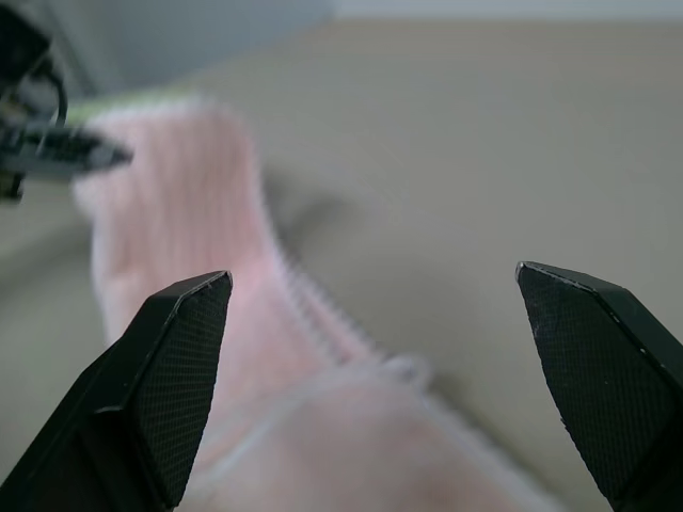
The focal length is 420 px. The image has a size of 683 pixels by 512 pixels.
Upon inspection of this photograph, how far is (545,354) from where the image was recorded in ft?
0.296

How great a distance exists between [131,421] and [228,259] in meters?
0.233

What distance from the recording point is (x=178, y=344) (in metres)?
0.071

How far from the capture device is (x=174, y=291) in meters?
0.080

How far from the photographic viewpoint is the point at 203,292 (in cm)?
8.5

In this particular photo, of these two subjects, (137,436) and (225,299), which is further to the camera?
(225,299)

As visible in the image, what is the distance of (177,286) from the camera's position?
0.277 feet

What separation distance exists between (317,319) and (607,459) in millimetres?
173

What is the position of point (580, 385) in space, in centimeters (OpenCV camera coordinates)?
(4.5, 2.4, 7.7)

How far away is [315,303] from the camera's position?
0.243 m

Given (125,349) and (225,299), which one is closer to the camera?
(125,349)

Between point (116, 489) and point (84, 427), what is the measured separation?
0.011 meters

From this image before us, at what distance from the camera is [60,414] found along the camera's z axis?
0.057 meters

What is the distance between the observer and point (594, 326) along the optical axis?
74 millimetres

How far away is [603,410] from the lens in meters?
0.071

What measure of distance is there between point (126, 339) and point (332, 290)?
0.193m

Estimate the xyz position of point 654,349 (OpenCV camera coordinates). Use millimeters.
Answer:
(47, 14, 63)

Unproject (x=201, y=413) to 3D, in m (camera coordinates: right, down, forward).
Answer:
(-0.026, 0.030, 0.080)

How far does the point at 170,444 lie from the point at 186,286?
0.030 m
